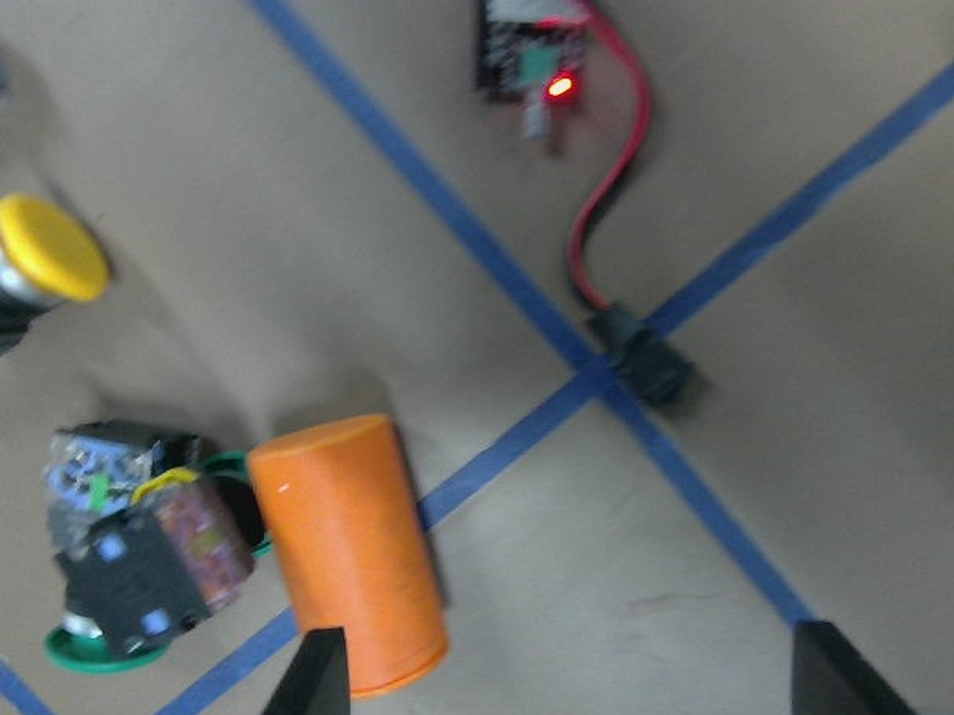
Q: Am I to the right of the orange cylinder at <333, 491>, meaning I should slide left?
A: yes
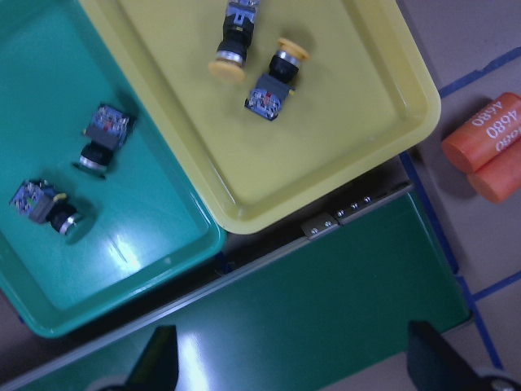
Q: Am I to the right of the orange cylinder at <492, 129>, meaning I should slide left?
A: no
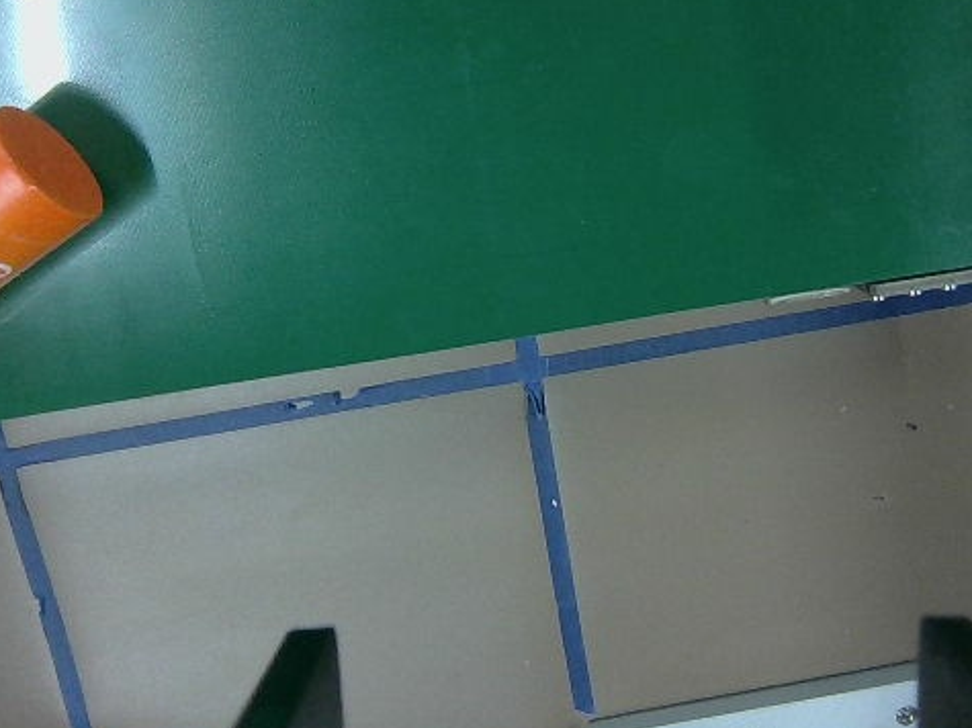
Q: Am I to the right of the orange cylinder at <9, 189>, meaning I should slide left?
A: yes
